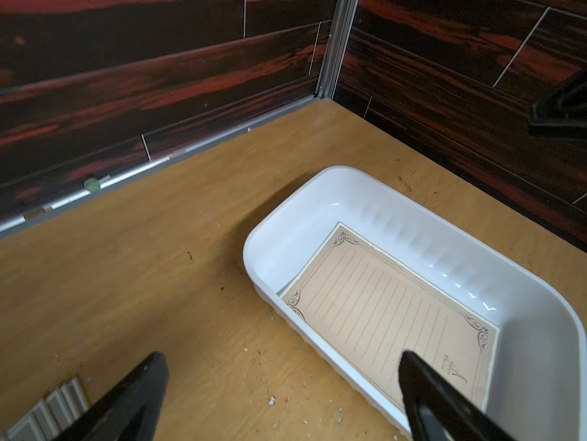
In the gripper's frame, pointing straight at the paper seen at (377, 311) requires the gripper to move down.
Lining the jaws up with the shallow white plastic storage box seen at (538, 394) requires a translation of 10.7 inches right and 6.9 inches down.
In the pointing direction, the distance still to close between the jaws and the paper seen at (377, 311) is 7.0 inches.
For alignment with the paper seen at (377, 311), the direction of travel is right.
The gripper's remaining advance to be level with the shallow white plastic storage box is 3.5 inches.
